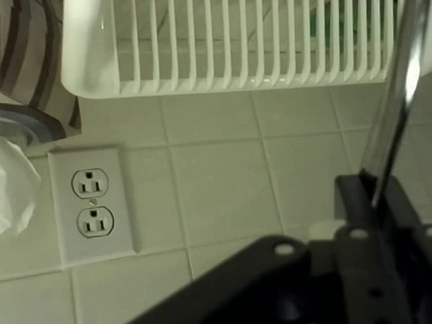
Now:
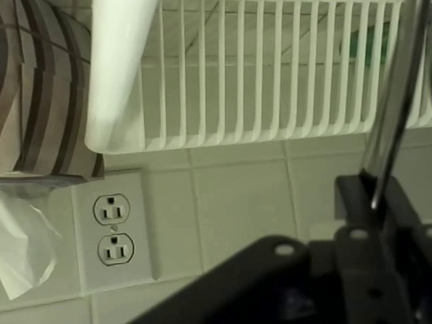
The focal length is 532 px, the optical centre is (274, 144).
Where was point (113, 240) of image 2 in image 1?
[93, 213]
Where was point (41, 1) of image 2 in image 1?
out of view
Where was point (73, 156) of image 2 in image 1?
[50, 98]
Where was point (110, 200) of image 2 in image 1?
[89, 175]
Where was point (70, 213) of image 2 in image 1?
[48, 187]
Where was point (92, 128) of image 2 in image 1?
[68, 44]
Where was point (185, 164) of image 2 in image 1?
[162, 142]
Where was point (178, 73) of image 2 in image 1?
[149, 16]
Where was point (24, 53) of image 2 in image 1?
out of view
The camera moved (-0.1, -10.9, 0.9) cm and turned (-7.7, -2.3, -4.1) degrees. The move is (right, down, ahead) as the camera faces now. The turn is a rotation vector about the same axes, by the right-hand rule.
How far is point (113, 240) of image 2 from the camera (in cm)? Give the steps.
Match in image 1: (93, 213)
Lens distortion: small
Corrected for the turn = (93, 213) rotated by (7.7, 2.3, 4.1) degrees = (116, 129)
Shift in y = 129 - 240 = -111 px
Pixels from centre = 129 - 144 = -15 px
Depth = (focal length * move down - pixels from centre * move ahead) / shift = (532 * (-10.9) - (-15) * 0.9) / (-111) = (-5798.8 - (-13.5)) / (-111) = -5785.3 / (-111) = 52.1 cm
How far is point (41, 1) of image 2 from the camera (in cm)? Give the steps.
Match in image 1: out of view, so can't triangulate
Estimated depth: about 38.4 cm
